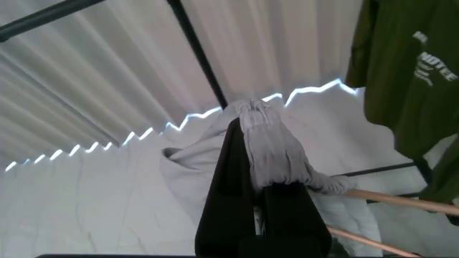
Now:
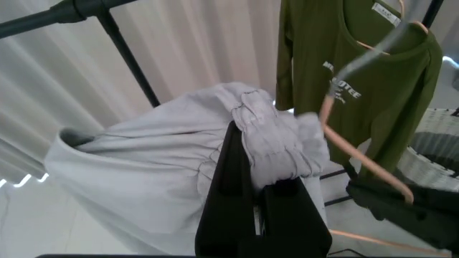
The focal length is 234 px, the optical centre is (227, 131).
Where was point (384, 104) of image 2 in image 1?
out of view
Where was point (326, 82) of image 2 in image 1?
[413, 57]
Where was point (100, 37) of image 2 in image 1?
[157, 10]
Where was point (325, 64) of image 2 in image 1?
[416, 34]
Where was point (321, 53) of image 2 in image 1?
[412, 20]
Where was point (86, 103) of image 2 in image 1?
[142, 77]
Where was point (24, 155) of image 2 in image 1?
[91, 123]
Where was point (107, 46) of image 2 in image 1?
[163, 19]
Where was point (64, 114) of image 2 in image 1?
[124, 86]
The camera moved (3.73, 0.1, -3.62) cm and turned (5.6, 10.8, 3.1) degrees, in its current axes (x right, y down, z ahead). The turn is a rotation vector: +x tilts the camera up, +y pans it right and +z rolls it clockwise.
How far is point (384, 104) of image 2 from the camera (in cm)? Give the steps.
Same point in image 1: out of view, so can't triangulate
Depth ≈ 57.6 cm
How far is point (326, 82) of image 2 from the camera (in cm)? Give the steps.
Same point in image 1: (413, 57)
Lens distortion: too large to triangulate
Depth ≈ 67.6 cm
